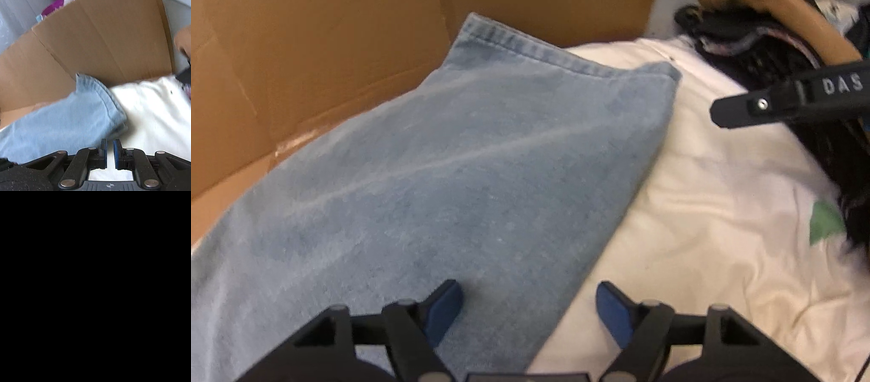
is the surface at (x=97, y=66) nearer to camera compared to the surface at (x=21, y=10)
yes

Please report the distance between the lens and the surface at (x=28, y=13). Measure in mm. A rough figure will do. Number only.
389

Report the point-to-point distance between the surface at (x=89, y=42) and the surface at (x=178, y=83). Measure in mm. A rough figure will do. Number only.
189

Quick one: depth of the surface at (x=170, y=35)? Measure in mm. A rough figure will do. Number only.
214

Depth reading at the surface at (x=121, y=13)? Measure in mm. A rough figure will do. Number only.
200

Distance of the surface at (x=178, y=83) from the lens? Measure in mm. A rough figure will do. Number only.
232

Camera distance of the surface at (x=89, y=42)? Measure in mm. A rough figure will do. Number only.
259

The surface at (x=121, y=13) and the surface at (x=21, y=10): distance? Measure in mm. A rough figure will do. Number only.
376

